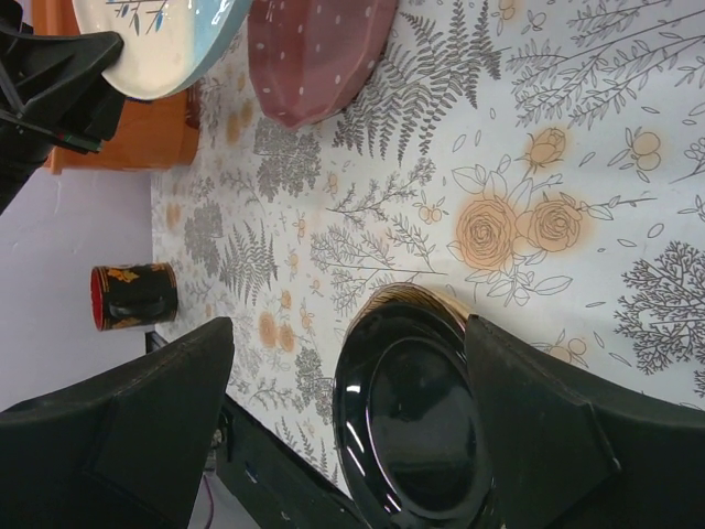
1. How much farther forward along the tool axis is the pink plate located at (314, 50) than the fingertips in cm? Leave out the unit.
28.3
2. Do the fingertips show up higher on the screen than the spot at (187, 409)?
yes
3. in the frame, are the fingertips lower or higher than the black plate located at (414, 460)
higher
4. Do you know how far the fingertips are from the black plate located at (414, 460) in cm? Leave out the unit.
15.9
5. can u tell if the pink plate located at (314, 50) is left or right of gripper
left
